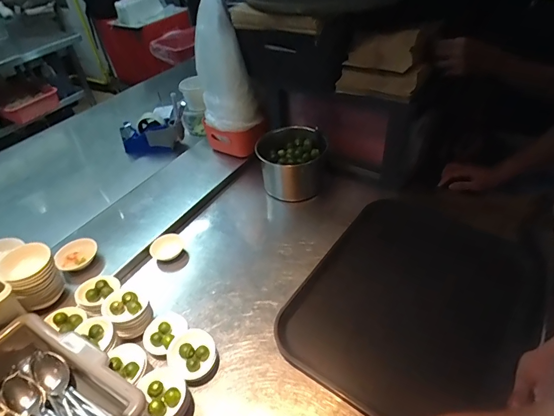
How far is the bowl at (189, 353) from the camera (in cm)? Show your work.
Edge pixels: (173, 339), (211, 372)
Physical size ≈ 8.4 cm
Size in pixels = sqrt((211 - 173)^2 + (372 - 339)^2) = 50 px
Focal length ≈ 370 px
Depth = focal length * physical size / size in pixels = 370 * 8.4 / 50 = 62.2 cm
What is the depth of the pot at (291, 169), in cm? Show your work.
Edge pixels: (290, 126), (290, 202)
Physical size ≈ 19.0 cm
Size in pixels = 202 - 126 = 76 px
Depth = focal length * physical size / size in pixels = 370 * 19.0 / 76 = 92.5 cm
